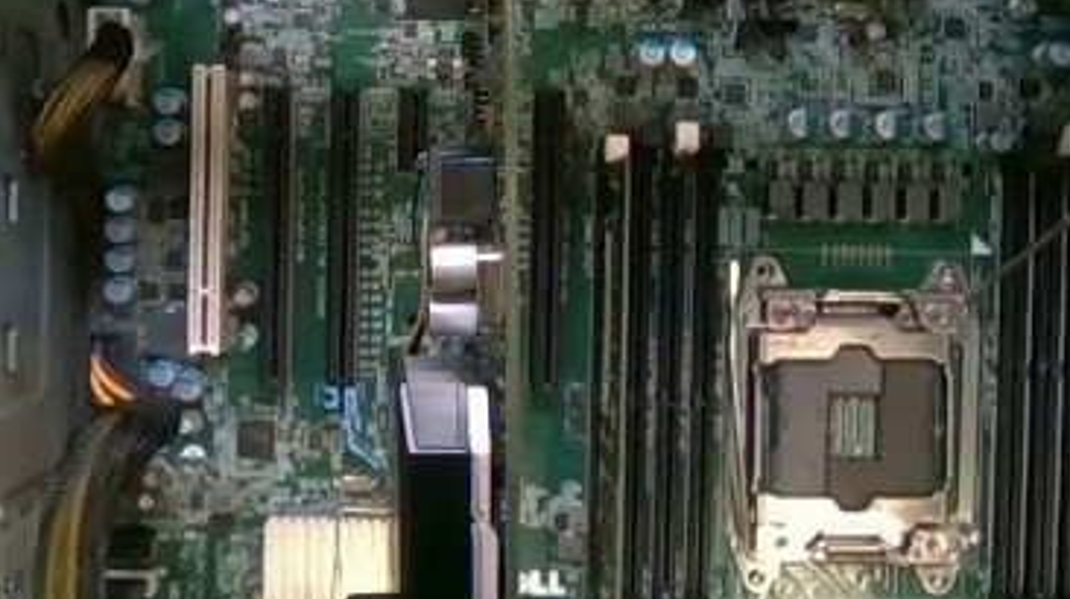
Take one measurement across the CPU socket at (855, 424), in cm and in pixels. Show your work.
True size ≈ 8.3 cm
Endpoints: (853, 561), (857, 289)
Size in pixels = √((857 - 853)² + (561 - 289)²) = 272 px
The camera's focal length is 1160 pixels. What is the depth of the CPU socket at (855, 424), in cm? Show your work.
Distance from the camera = focal length · true size / size in pixels = 1160 · 8.3 / 272 = 35.4 cm
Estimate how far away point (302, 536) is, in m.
0.346
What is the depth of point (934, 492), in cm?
34.9
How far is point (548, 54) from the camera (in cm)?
34.8
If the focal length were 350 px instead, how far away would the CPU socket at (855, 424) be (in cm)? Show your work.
Distance from the camera = focal length · true size / size in pixels = 350 · 8.3 / 272 = 10.7 cm
